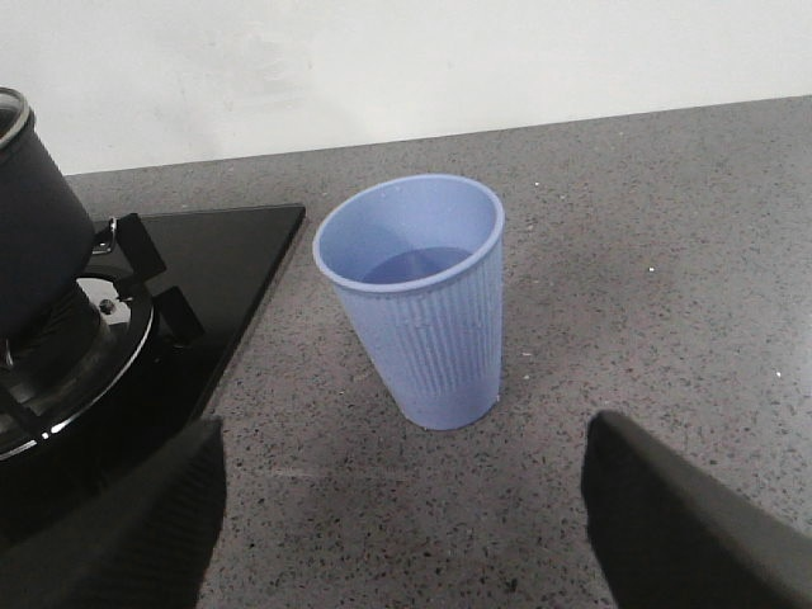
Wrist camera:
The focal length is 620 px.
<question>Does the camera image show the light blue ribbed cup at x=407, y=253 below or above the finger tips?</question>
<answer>Above.</answer>
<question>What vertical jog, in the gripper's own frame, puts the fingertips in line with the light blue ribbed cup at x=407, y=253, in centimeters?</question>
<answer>2.0 centimeters down.</answer>
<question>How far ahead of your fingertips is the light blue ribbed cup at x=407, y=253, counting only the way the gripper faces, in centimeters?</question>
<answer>19.9 centimeters forward.</answer>
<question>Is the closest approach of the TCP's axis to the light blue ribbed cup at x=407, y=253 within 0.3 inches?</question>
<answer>No.</answer>
